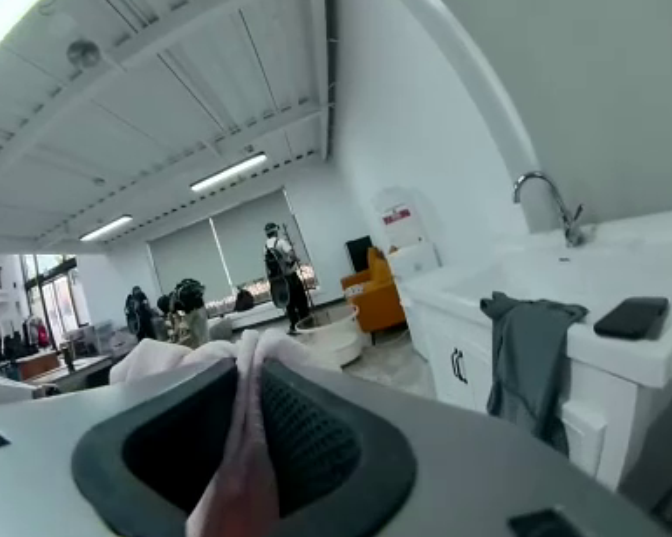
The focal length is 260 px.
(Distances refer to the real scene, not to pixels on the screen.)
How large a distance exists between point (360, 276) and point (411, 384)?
2.469 meters

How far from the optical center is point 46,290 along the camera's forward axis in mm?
3450

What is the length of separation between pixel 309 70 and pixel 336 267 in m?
3.272

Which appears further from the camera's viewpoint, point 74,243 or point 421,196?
point 74,243

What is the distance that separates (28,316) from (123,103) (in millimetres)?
5738

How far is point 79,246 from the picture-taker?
3.454 meters

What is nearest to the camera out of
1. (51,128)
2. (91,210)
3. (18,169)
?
(51,128)

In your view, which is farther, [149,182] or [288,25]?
[149,182]

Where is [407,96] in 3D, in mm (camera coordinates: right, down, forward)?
(486, -1001, 1450)

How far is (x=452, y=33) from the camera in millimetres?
956

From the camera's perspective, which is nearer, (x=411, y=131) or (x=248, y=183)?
(x=411, y=131)

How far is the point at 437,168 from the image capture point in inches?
61.17

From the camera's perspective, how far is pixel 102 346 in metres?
4.051

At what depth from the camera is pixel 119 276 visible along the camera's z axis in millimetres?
4216

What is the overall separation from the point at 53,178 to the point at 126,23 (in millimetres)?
2330

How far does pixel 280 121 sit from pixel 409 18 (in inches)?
97.70

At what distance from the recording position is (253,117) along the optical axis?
2923 mm

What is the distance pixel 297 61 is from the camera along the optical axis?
2240mm

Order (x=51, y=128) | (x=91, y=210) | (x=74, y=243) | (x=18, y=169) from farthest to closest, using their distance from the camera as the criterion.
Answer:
(x=74, y=243) → (x=91, y=210) → (x=18, y=169) → (x=51, y=128)

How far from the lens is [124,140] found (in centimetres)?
205.9

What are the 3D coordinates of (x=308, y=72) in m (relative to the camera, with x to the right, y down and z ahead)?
(-0.183, -2.156, 2.487)

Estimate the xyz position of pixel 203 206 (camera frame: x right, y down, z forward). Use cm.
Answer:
(-255.2, -120.5, 461.4)

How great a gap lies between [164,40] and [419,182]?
202.3cm
